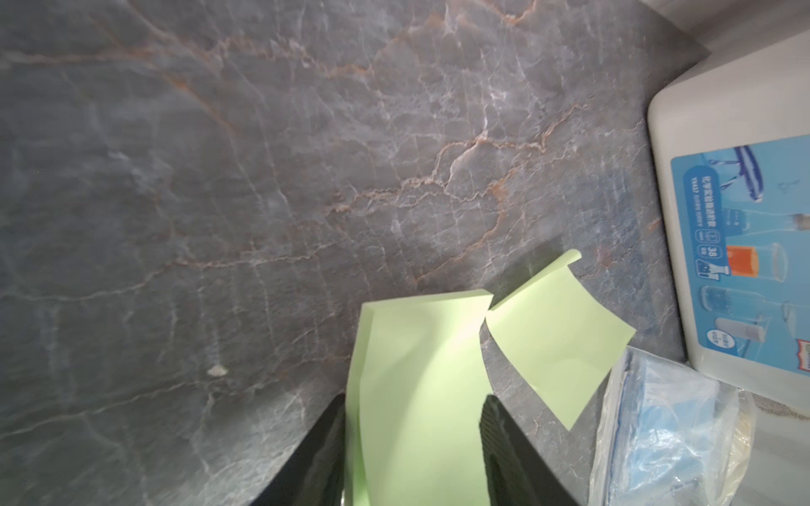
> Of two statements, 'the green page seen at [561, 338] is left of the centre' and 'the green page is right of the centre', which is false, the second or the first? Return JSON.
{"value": "the first"}
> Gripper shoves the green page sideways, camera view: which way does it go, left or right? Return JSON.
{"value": "right"}
